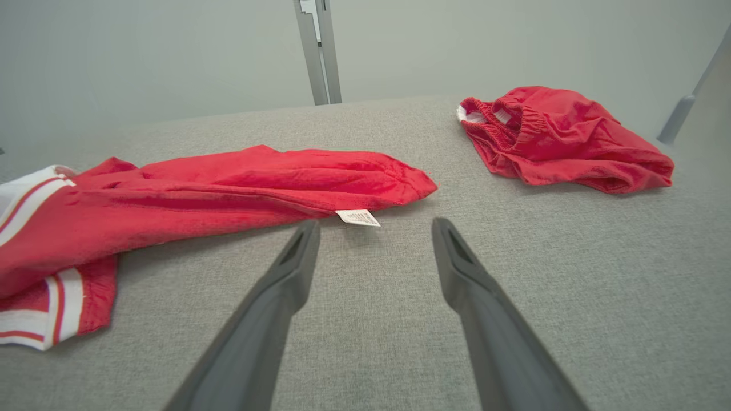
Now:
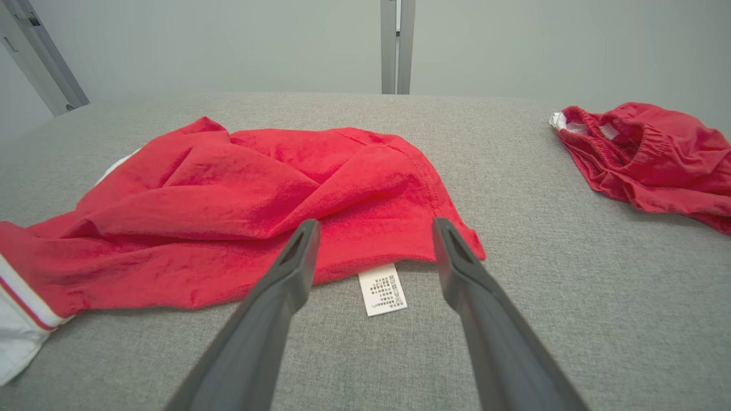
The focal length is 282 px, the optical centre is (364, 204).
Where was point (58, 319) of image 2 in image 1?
out of view
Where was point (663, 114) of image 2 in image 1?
[549, 93]
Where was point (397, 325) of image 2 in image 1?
[309, 332]
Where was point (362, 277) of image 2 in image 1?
hidden
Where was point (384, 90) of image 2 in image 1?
[315, 101]
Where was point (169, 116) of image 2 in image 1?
[81, 158]
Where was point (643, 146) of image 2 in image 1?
[523, 126]
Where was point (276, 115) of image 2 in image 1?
[194, 142]
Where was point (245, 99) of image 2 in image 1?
[163, 129]
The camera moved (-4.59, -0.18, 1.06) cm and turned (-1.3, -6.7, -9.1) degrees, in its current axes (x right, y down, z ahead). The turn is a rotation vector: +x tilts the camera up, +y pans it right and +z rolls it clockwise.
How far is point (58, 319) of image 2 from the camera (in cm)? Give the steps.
Match in image 1: out of view, so can't triangulate
Depth by eye ≈ 17.2 cm
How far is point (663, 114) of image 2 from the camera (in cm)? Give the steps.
Match in image 1: (549, 93)
Lens distortion: too large to triangulate
Depth by eye ≈ 28.1 cm
